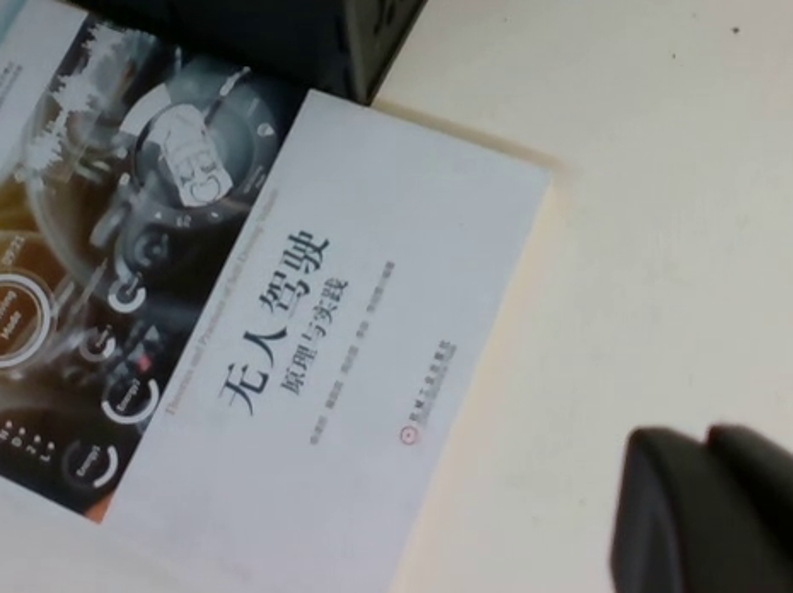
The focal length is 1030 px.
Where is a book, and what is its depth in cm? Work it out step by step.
Position in the image: (181, 292)
Edges: (80, 525), (260, 76)
Span in pixels = √((260 - 80)² + (525 - 76)²) = 484 px
Physical span ≈ 19.5 cm
Depth = focal length × physical span / span in pixels = 1030 × 19.5 / 484 = 41.5 cm
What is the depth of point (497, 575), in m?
0.36
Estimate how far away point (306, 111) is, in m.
0.43
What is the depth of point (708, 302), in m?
0.39
